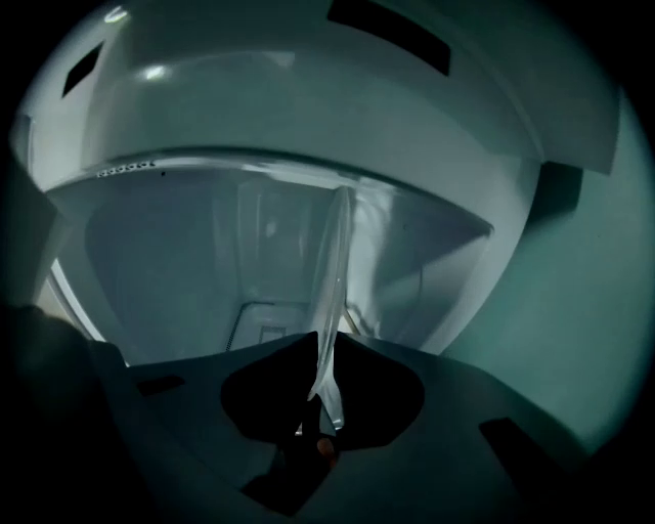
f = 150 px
> What is the depth value of point (273, 311)?
35.1 cm
> Estimate the distance from the camera to point (290, 311).
36.1 cm
> From the camera, how far is point (293, 275)?
33.7 cm
> Does point (248, 324) sit beyond the 50 cm mark from the camera?
no
> Guess how far point (300, 326) is from the lens.
34.2 cm
> From the camera, how far is point (282, 312)?
35.6 cm
> How far is point (248, 324) from point (299, 322)?
11.7 cm
> What is the depth value of point (299, 322)?
34.9 cm
